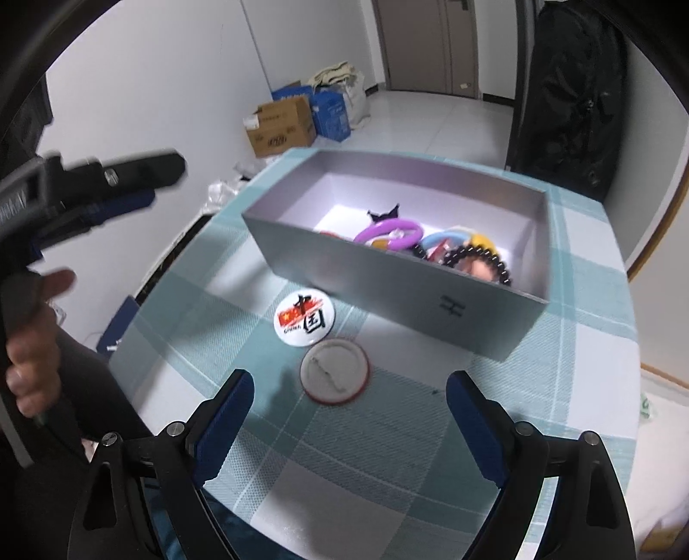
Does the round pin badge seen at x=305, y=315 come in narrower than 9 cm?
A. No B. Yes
B

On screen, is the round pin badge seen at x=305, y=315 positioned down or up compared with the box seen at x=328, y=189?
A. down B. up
A

